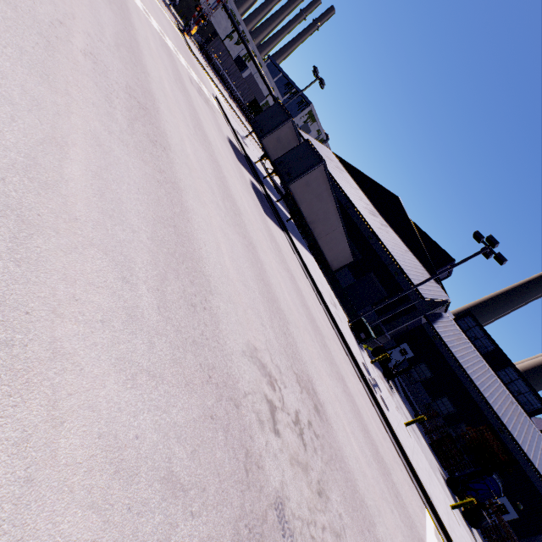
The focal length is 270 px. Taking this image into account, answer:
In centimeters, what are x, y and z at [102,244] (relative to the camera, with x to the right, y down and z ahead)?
(-226, -36, 363)

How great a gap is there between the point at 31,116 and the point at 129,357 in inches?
145

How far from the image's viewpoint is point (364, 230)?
100 ft

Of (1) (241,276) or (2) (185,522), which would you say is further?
(1) (241,276)

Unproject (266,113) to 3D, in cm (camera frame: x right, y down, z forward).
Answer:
(-35, -1197, 2053)

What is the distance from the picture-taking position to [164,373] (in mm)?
3354

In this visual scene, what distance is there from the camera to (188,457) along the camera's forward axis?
2998 millimetres

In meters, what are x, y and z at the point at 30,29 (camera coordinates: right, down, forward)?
(-4.46, -4.47, 5.01)

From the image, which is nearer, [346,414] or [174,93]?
[346,414]

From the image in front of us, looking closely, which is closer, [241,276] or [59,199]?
[59,199]

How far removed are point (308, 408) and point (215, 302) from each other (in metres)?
3.43

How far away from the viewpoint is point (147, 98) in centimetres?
877

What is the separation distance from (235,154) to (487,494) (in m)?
30.7

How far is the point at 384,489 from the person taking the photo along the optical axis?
7773mm

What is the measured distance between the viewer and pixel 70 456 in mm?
2127

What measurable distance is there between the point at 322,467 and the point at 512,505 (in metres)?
30.6

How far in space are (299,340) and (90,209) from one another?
6.61 meters

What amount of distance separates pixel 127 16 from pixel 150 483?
734 inches

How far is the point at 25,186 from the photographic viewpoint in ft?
10.2

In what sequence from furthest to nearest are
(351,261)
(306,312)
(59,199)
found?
(351,261)
(306,312)
(59,199)

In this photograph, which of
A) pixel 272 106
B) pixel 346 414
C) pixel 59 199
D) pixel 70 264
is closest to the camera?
pixel 70 264

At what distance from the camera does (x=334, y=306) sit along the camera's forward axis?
1730 centimetres

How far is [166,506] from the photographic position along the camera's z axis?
2.53 metres
